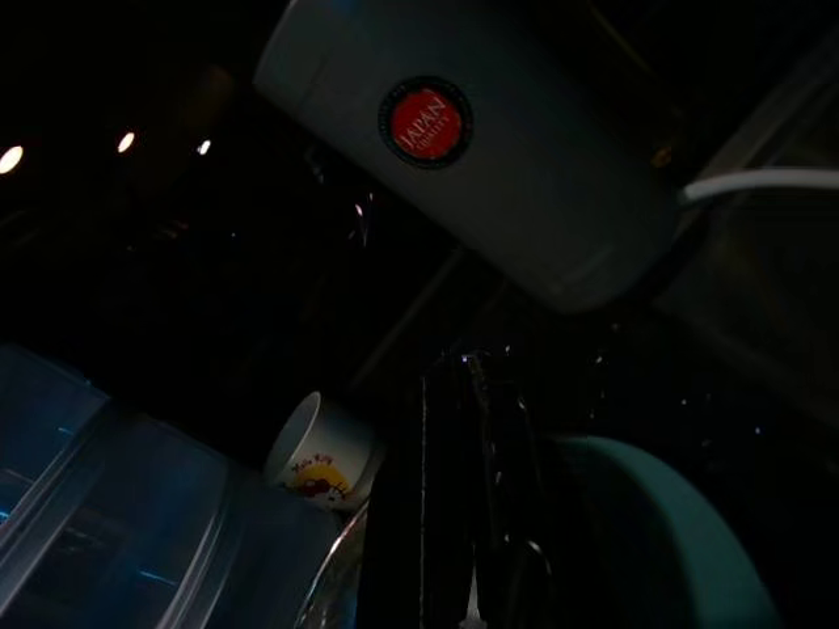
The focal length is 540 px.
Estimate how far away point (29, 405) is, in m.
0.353
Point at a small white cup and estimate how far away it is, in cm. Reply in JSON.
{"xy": [321, 452], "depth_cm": 43.5}
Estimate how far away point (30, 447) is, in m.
0.336
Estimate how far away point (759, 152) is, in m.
0.359
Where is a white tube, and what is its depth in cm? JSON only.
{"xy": [767, 177], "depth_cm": 35.3}
